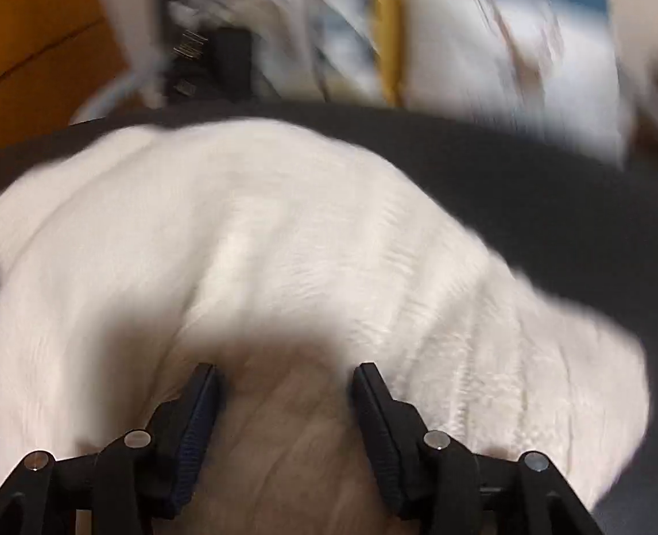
### Is the surface at (51, 95) less than 200 cm out from the lens? Yes or no?
Yes.

### Please report the distance between the lens and the sweater at (302, 245). Reply in plain English.
The sweater at (302, 245) lies at roughly 14.1 cm from the camera.

### Say the depth of the surface at (257, 91). Reply in plain English.
The distance from the camera to the surface at (257, 91) is 74.1 cm.

### Estimate depth: the surface at (136, 19). Reply in plain English.
The range from the camera to the surface at (136, 19) is 99.7 cm.

### Determine whether the surface at (371, 139) is located at a distance greater than 50 cm from the camera. Yes or no?
No.

### Is the surface at (185, 264) set back farther from the camera than the surface at (300, 370)? Yes or no?
Yes.

### Taking depth into account, what's the distance between the sweater at (302, 245) and the surface at (300, 370)? Reply in plain English.
distance from the sweater at (302, 245) to the surface at (300, 370) is roughly 5.0 cm

